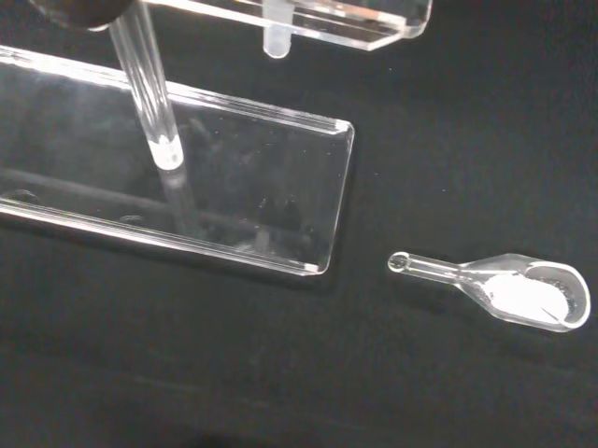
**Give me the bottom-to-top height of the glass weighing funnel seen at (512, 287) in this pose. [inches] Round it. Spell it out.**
one inch

